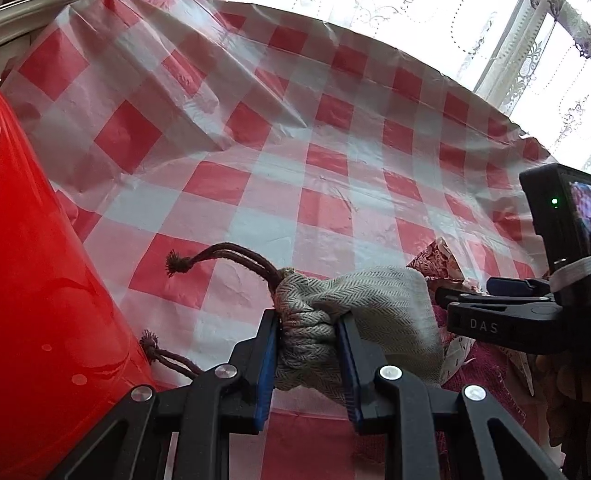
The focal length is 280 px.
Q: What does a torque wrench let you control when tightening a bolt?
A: How much turning force is applied.
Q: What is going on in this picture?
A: A black gripper is holding a small grey fabric pouch with brown cords in front of a red-and-white checked plastic sheet, with a shiny red object on the left and another black device on the right.
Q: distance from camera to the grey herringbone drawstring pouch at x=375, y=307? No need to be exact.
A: About 120 mm.
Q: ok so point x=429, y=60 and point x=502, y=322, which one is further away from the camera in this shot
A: Point x=429, y=60.
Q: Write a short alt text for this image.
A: Black gripper jaws around a drawstring pouch by a checked plastic covering.
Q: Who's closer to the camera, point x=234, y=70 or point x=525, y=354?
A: Point x=525, y=354.
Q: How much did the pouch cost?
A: The photo can't tell us that.
